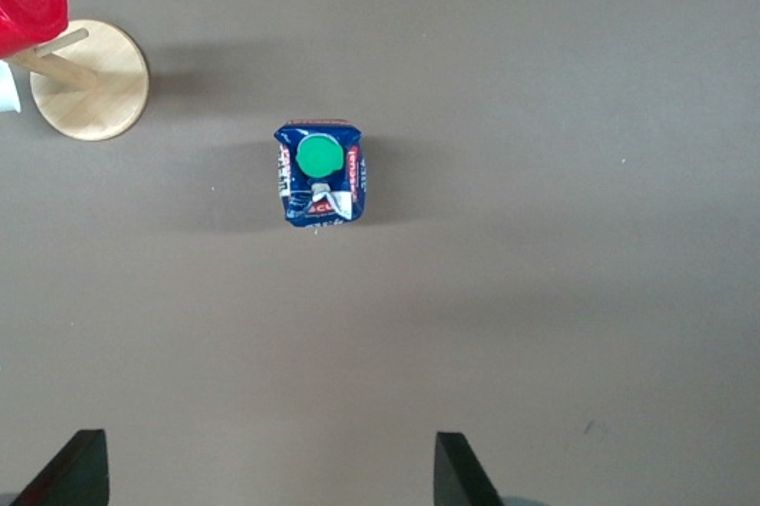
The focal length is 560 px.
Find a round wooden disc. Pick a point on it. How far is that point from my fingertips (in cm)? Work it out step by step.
Where the fingertips would meet: pixel (270, 465), depth ~ 16.4 cm
Round wooden disc: pixel (98, 113), depth ~ 59.5 cm
Forward = object depth - fingertip depth = 59.5 - 16.4 = 43.1 cm
Right of the fingertips ~ -21.2 cm
Down from the fingertips ~ -21.4 cm
Distance = sqrt(forward**2 + right**2 + down**2) = sqrt(43.1**2 + (-21.2)**2 + (-21.4)**2) = 52.6 cm
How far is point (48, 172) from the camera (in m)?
0.615
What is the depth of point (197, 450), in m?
0.662
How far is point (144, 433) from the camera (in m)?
0.660
